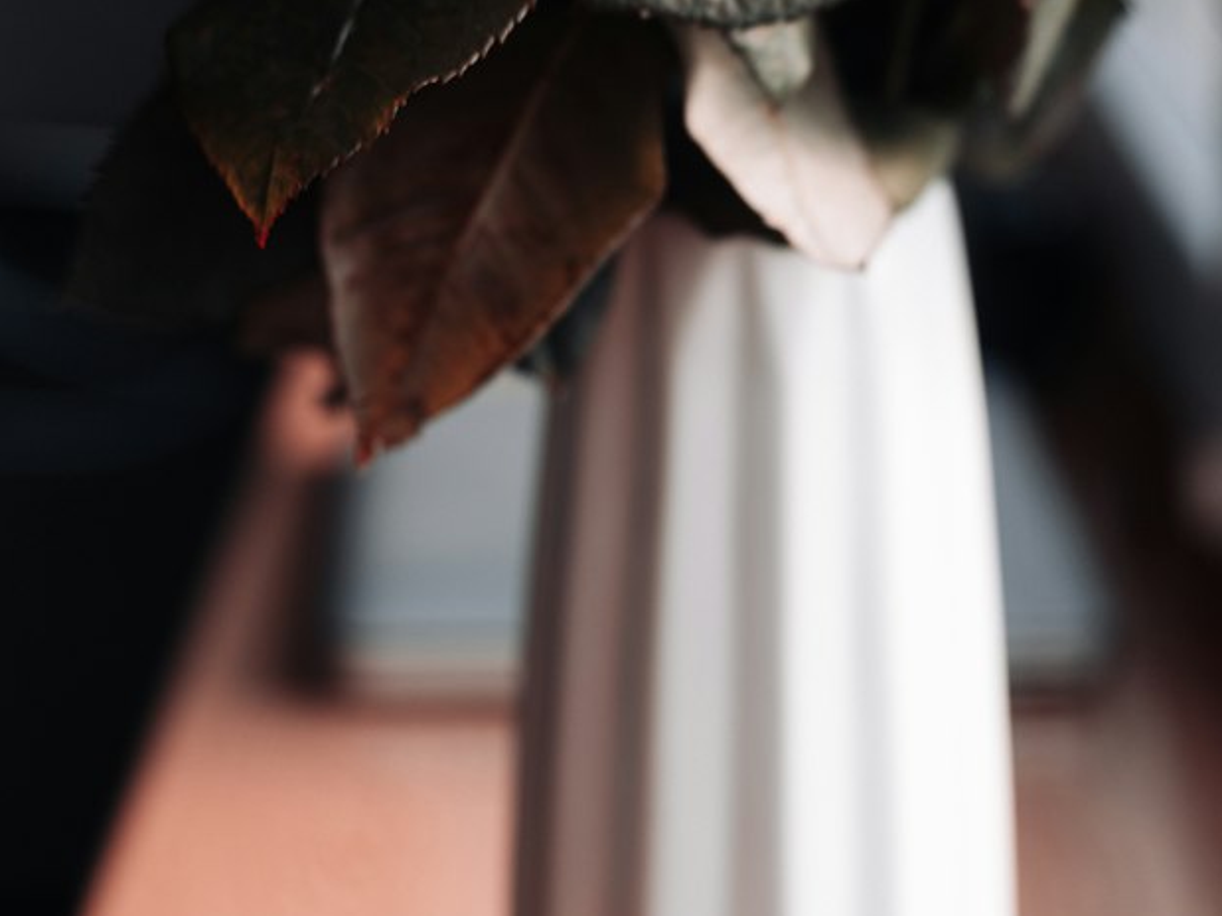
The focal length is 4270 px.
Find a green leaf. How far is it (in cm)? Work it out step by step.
Location: (492, 210)
Edge pixels: (350, 393), (632, 26)
Span in the image = √((632 − 350)² + (393 − 26)²) = 463 px
Physical span ≈ 8.5 cm
Depth = focal length × physical span / span in the image = 4270 × 8.5 / 463 = 78.4 cm
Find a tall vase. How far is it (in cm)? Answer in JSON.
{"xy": [768, 855], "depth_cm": 83.3}
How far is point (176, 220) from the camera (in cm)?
81.0
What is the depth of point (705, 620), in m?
0.83
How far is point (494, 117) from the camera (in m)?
0.78
